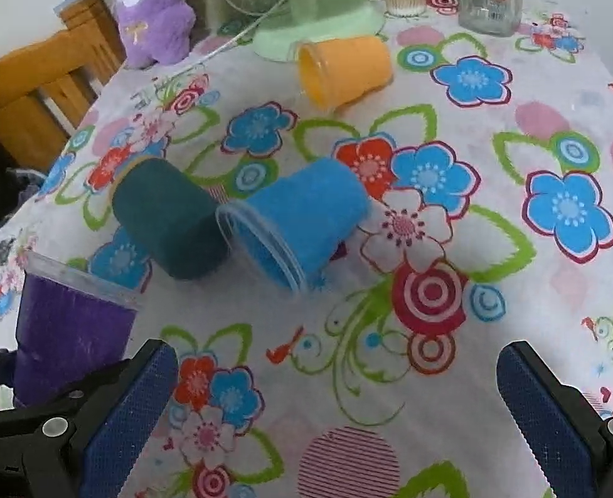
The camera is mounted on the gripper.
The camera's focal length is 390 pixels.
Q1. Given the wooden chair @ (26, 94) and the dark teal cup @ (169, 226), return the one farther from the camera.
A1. The wooden chair.

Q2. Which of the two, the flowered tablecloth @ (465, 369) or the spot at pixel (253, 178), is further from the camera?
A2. The spot at pixel (253, 178).

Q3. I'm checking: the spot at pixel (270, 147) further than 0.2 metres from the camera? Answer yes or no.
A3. Yes.

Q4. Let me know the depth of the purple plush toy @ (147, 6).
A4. 0.435 metres.

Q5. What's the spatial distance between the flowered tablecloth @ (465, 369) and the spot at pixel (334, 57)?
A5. 0.262 metres.

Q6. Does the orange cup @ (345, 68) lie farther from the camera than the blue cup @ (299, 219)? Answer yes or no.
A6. Yes.

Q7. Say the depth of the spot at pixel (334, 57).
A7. 0.298 metres.

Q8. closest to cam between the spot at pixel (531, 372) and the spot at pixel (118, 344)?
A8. The spot at pixel (531, 372).

